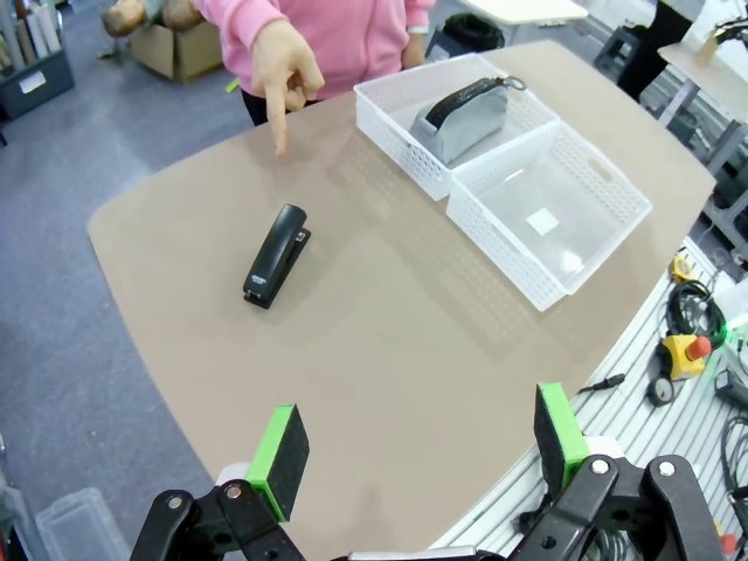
If the grey pouch seen at (471, 113) should be pushed away from the black stapler seen at (286, 239), do the fingers go on its right or left side in the camera image? left
If the image is rotated 180 degrees, which side of the black stapler seen at (286, 239) does the grey pouch seen at (471, 113) end up on: right or left? left
